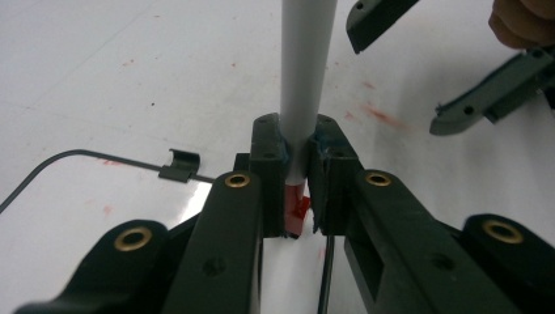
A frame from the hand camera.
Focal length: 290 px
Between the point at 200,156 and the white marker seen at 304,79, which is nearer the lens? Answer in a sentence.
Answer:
Between the white marker seen at 304,79 and the point at 200,156, the one that comes first in depth is the white marker seen at 304,79.
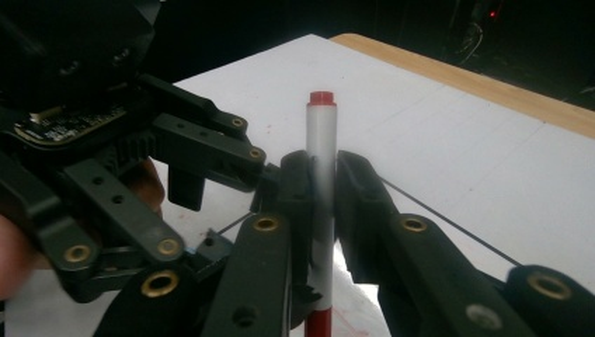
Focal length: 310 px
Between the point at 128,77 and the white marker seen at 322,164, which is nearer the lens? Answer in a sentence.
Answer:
Between the white marker seen at 322,164 and the point at 128,77, the one that comes first in depth is the white marker seen at 322,164.
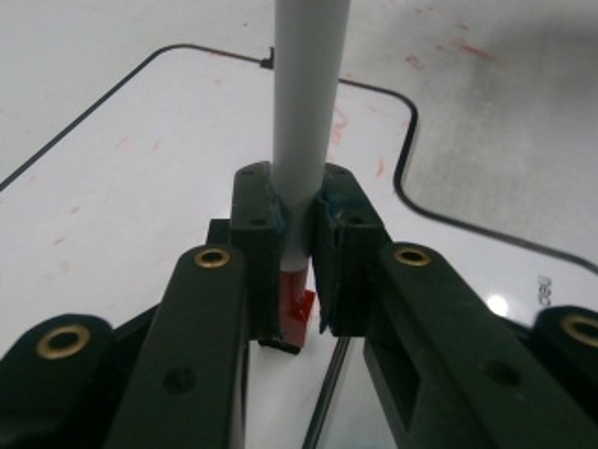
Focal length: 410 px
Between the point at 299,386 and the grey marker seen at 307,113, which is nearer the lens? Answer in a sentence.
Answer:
Between the grey marker seen at 307,113 and the point at 299,386, the one that comes first in depth is the grey marker seen at 307,113.
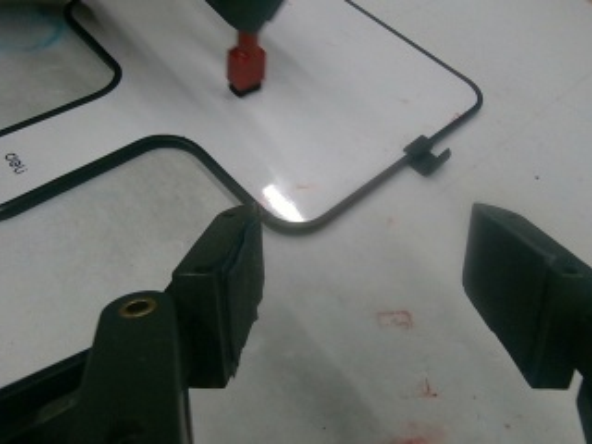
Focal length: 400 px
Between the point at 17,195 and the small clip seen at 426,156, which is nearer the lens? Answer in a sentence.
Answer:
Between the small clip seen at 426,156 and the point at 17,195, the one that comes first in depth is the point at 17,195.
